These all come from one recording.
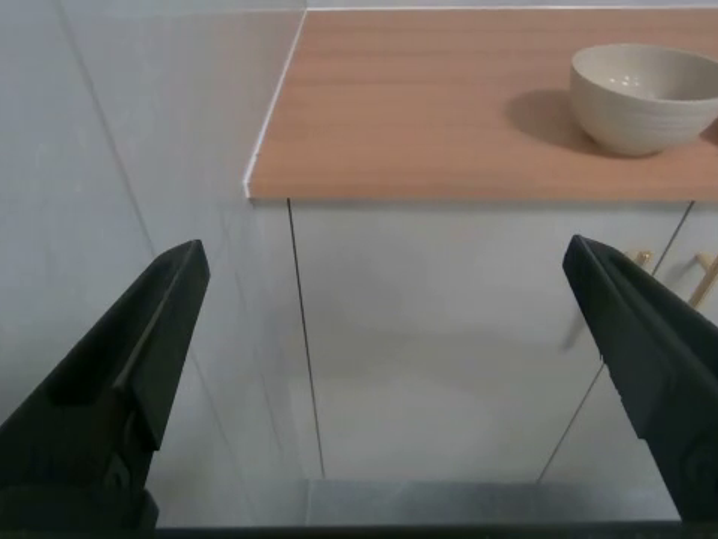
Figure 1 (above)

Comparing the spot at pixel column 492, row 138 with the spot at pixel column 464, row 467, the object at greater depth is the spot at pixel column 464, row 467.
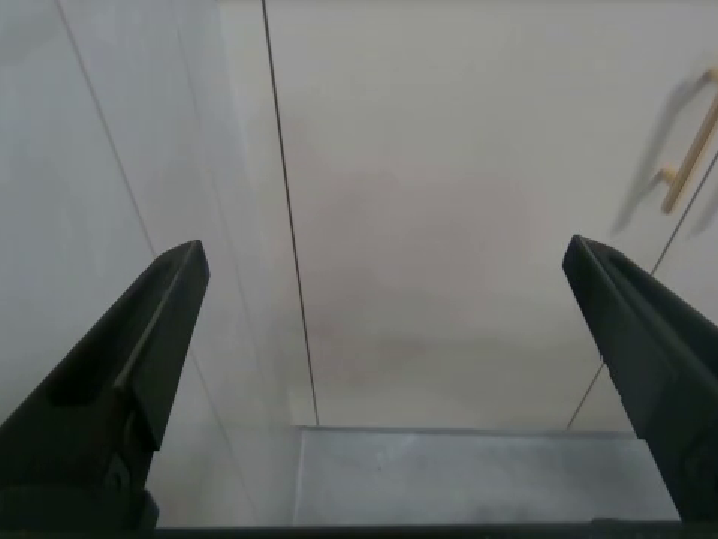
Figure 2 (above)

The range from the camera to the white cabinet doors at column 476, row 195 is 19 inches.
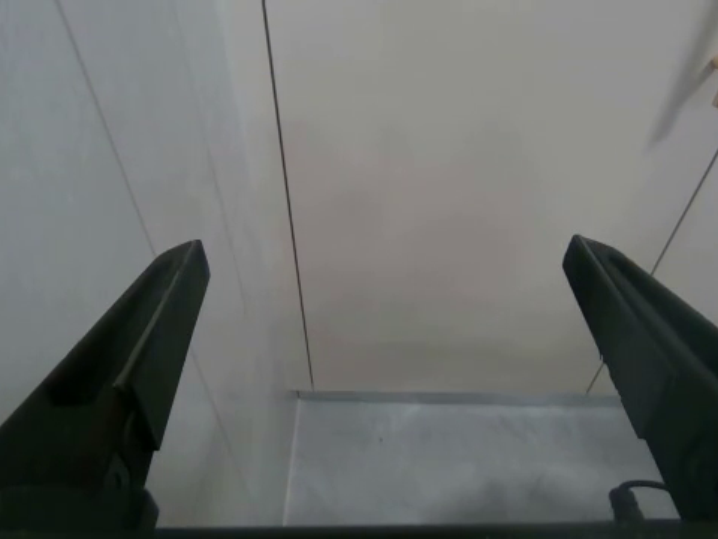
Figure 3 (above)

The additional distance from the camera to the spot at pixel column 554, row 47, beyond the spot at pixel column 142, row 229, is 6 inches.
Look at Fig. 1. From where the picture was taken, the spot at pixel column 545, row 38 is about 31 inches away.
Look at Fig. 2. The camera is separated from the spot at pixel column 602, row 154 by 17 inches.
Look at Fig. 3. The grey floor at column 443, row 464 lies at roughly 29 inches from the camera.
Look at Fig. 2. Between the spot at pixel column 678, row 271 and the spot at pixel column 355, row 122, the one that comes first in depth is the spot at pixel column 355, row 122.
